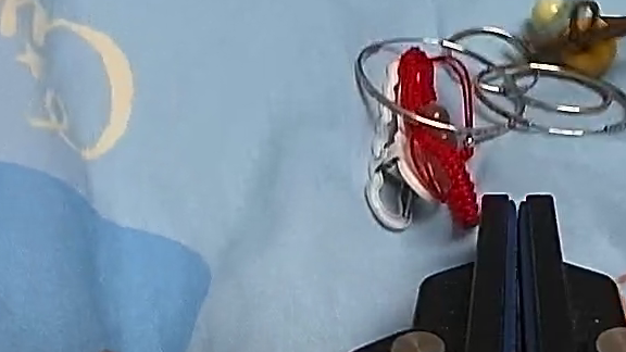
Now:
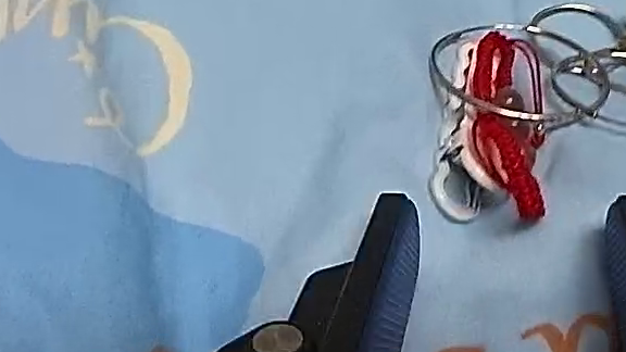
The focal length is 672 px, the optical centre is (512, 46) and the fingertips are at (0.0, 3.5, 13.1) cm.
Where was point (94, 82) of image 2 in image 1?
[40, 83]
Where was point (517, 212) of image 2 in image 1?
[452, 221]
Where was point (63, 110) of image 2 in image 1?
[8, 109]
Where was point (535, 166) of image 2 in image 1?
[466, 177]
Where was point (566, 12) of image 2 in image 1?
[484, 35]
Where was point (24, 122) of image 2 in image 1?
out of view
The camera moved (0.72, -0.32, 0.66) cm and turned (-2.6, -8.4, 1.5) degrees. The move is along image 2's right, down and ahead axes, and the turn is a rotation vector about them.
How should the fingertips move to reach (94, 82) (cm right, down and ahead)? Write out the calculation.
Same point in image 1: (40, 83)
Lens distortion: too large to triangulate
Depth by eye ≈ 12.9 cm
Right of the camera ≈ -9.4 cm
Down from the camera ≈ 0.8 cm
From the fingertips = (right, down, depth) − fingertips = (-9.4, 0.8, 12.9) − (0.0, 3.5, 13.1) = (-9.4, -2.7, -0.2) cm
Between the fingers? no
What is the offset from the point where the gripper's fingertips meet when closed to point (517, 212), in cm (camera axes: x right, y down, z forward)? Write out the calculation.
Same point in image 1: (452, 221)
Lens distortion: small
Corrected for the turn = (452, 221) rotated by (2.6, 8.4, -1.5) degrees = (555, 189)
Shift in x = 555 − 517 = 38 px
Pixels from centre = 555 − 512 = 43 px
Depth = (focal length × move right − pixels from centre × move ahead) ÷ shift = (672 × 0.72 − 43 × 0.66) ÷ 38 = (483.84 − 28.38) ÷ 38 = 455.46 ÷ 38 = 12.0 cm
Right of the camera = (x − centre x) × depth ÷ focal length = (517 − 512) × 12.0 ÷ 672 = 0.1 cm
Down from the camera = (y − centre y) × depth ÷ focal length = (212 − 46) × 12.0 ÷ 672 = 3.0 cm
From the fingertips = (right, down, depth) − fingertips = (0.1, 3.0, 12.0) − (0.0, 3.5, 13.1) = (0.1, -0.5, -1.1) cm
Between the fingers? yes
